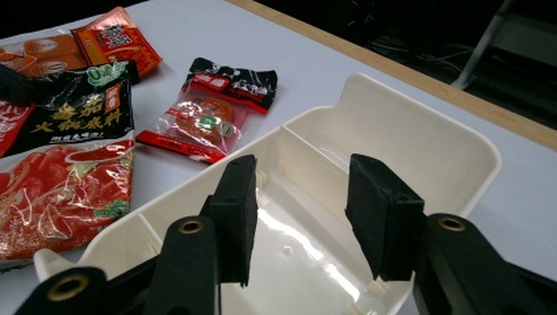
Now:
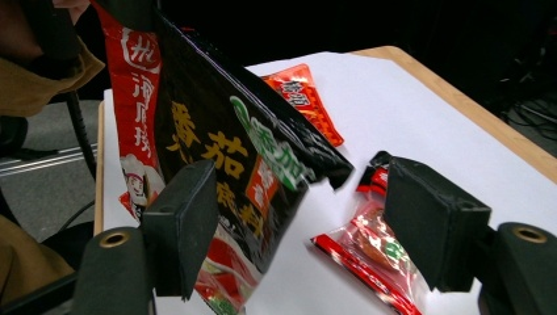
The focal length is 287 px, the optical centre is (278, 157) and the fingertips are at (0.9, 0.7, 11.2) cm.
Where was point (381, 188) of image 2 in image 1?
[200, 85]
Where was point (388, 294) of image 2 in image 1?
[203, 154]
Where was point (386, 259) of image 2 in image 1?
[201, 129]
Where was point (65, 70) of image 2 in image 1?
out of view
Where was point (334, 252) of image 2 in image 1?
[153, 140]
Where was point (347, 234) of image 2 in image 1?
[164, 122]
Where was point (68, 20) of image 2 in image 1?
out of view
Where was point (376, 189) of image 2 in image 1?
[193, 85]
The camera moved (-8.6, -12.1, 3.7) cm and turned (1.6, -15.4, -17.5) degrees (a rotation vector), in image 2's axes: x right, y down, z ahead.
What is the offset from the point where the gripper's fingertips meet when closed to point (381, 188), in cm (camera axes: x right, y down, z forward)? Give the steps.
In image 1: (200, 85)
Lens distortion: small
Without the rotation = (200, 85) rotated by (-1.6, 15.4, 17.5) degrees = (301, 87)
Parallax in y = 87 - 188 = -101 px
Pixels from centre = 87 - 157 = -70 px
Depth = (focal length * move down - pixels from centre * move ahead) / parallax = (287 * (-12.1) - (-70) * 3.7) / (-101) = (-3472.7 - (-259)) / (-101) = -3213.7 / (-101) = 31.8 cm
Right of the camera = (x - centre x) * depth / focal length = (381 - 278) * 31.8 / 287 = 11.4 cm
Down from the camera = (y - centre y) * depth / focal length = (188 - 157) * 31.8 / 287 = 3.4 cm
From the fingertips = (right, down, depth) - fingertips = (11.4, 3.4, 31.8) - (0.9, 0.7, 11.2) = (10.5, 2.7, 20.6) cm
Between the fingers? no
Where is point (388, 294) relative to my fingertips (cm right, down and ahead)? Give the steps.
In image 1: (203, 154)
Lens distortion: small
Without the rotation = (203, 154) rotated by (-1.6, 15.4, 17.5) degrees = (284, 152)
Parallax in y = 152 - 294 = -142 px
Pixels from centre = 152 - 157 = -5 px
Depth = (focal length * move down - pixels from centre * move ahead) / parallax = (287 * (-12.1) - (-5) * 3.7) / (-142) = (-3472.7 - (-18.5)) / (-142) = -3454.2 / (-142) = 24.3 cm
Right of the camera ≈ 9.4 cm
Down from the camera ≈ 11.8 cm
From the fingertips = (right, down, depth) - fingertips = (9.4, 11.8, 24.3) - (0.9, 0.7, 11.2) = (8.5, 11.1, 13.1) cm
Between the fingers? no
